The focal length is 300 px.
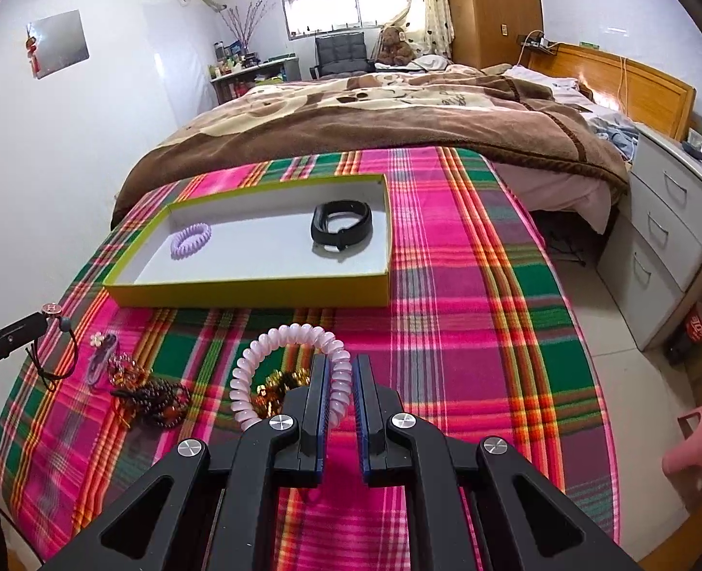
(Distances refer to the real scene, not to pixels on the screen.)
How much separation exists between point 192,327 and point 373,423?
198 millimetres

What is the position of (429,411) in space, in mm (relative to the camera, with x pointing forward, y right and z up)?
(154, 45, -71)

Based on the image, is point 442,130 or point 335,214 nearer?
point 335,214

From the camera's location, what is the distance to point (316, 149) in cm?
69.7

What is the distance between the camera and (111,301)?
25.6 centimetres

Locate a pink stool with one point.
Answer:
(697, 453)

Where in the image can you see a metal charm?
[53, 309]

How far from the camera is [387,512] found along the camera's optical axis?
0.116m

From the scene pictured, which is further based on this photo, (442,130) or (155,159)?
(155,159)

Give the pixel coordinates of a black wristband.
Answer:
(342, 226)

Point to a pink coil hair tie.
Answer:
(287, 342)

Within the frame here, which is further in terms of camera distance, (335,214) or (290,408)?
(335,214)

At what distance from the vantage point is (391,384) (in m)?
0.169

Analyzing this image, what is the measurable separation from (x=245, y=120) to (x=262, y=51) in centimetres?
222.6

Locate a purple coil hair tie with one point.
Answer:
[190, 241]

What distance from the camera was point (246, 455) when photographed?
2.37 inches

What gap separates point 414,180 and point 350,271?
0.567 ft

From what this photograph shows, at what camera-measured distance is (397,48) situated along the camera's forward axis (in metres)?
1.997

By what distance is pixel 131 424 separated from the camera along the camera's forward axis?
15.6cm

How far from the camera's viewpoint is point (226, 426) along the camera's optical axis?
158 millimetres

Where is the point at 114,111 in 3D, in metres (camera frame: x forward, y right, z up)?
(1.115, -1.398, 1.057)

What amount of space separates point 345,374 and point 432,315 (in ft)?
0.329

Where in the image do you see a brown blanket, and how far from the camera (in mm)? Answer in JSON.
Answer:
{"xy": [388, 115], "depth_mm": 774}
